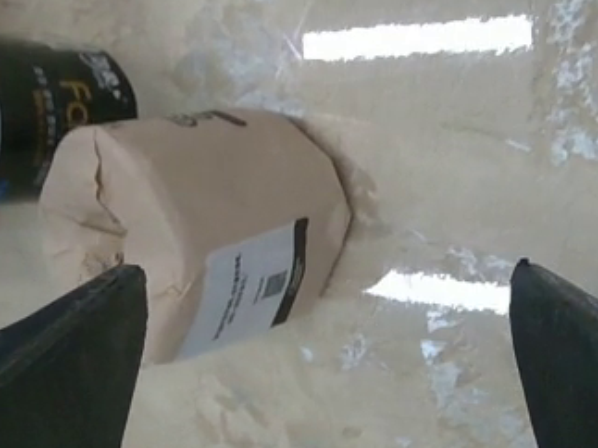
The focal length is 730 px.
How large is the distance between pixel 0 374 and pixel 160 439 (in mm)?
427

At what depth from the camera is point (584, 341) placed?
0.104 meters

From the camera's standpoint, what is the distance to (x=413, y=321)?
0.370 metres

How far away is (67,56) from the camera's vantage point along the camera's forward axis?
1.457 feet

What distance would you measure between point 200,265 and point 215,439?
201 mm

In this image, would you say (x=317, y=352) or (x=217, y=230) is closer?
(x=217, y=230)

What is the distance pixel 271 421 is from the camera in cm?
43.5

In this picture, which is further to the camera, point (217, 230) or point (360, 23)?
point (360, 23)

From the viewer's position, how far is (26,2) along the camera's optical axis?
0.522 meters

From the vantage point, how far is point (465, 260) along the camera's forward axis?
1.145ft

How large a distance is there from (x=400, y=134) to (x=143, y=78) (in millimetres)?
186

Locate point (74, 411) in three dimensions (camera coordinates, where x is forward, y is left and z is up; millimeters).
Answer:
(110, 33, -28)

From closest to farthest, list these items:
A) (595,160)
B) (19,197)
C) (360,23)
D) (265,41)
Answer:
(595,160) < (360,23) < (265,41) < (19,197)

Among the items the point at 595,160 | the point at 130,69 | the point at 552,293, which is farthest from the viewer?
the point at 130,69

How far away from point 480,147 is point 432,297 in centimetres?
7.9

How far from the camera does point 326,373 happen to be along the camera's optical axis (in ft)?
1.335

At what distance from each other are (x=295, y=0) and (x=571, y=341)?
31.3 centimetres

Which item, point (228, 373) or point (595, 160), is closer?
point (595, 160)

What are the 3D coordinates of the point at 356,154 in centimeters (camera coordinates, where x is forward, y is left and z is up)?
(37.8, -3.0, 3.6)

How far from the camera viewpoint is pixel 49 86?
0.418 meters

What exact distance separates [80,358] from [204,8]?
34.7 cm

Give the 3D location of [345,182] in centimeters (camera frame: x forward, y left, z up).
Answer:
(38.4, -2.5, 2.2)

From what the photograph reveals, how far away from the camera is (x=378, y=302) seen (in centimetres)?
38.1
